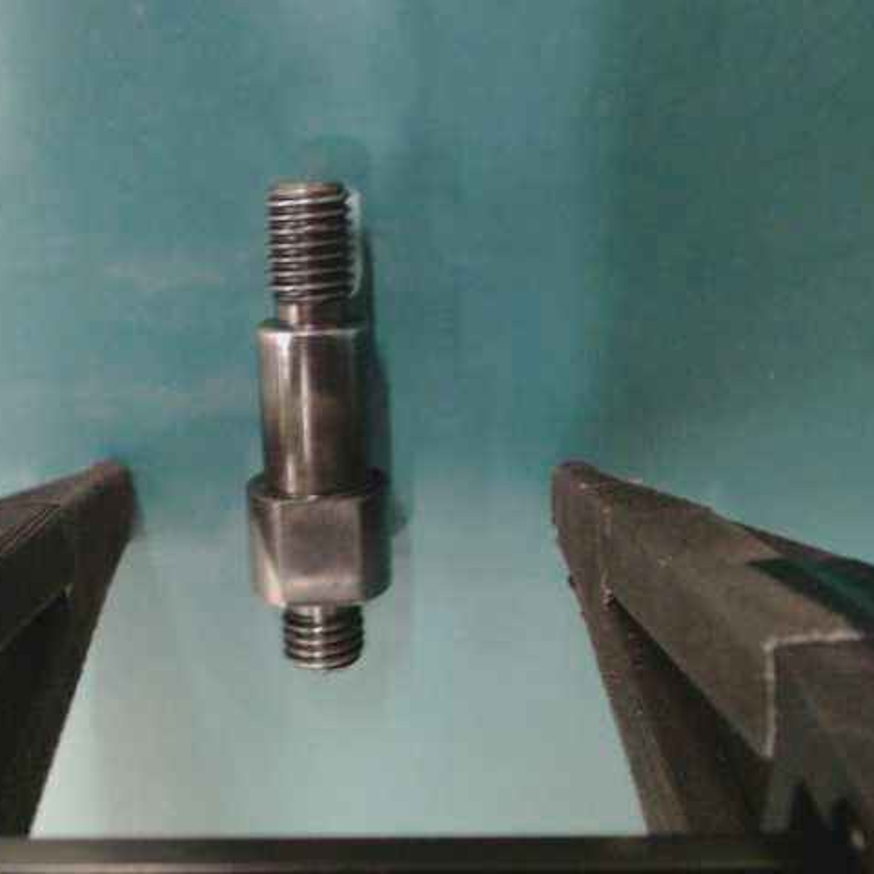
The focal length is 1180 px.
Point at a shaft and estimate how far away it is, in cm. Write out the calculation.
Position in the image: (314, 457)
Endpoints: (319, 182), (319, 669)
Span in the image = 669 − 182 = 487 px
Actual span ≈ 6.2 cm
Distance from the camera = focal length × actual span / span in the image = 1180 × 6.2 / 487 = 15.0 cm
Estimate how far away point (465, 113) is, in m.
0.147
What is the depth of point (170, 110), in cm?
14.3
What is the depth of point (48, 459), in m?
0.158
